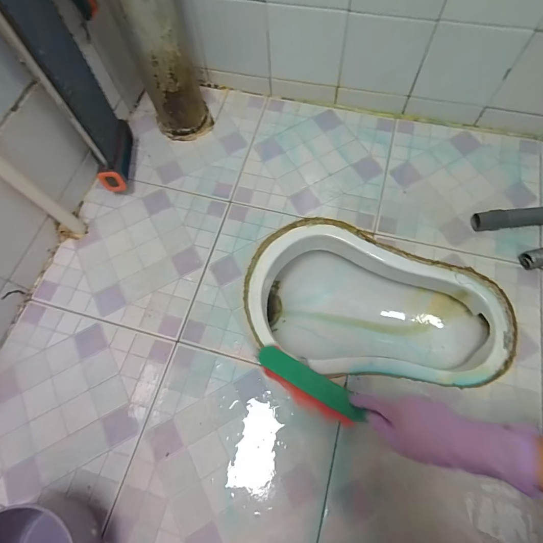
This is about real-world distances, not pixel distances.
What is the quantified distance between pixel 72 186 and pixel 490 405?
0.830m

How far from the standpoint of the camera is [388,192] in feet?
2.212

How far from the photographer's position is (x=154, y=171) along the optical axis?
713 mm

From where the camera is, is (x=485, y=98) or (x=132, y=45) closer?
(x=132, y=45)

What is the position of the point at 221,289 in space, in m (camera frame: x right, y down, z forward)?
(-0.093, 0.033, 0.617)

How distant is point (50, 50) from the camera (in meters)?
0.459

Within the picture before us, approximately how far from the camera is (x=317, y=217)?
0.671 metres

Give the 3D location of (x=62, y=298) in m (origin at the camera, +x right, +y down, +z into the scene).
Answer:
(-0.389, 0.050, 0.618)

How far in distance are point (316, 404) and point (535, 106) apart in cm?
69.1

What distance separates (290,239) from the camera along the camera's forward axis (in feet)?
2.186

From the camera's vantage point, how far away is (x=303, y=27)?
0.629m

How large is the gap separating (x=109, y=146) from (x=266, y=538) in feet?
2.279

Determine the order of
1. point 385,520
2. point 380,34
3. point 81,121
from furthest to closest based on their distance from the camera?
point 380,34
point 81,121
point 385,520

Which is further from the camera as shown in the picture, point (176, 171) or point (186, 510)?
point (176, 171)

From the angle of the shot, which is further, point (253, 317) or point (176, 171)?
point (176, 171)

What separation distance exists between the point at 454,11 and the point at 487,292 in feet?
1.552

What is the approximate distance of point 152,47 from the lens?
1.868 feet

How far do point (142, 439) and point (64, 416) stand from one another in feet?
0.444

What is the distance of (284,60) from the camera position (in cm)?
69.3

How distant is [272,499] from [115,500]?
0.768 feet

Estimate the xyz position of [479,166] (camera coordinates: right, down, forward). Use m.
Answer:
(0.424, -0.214, 0.675)

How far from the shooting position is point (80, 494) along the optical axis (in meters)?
0.496

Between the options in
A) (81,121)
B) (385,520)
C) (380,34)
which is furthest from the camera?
(380,34)
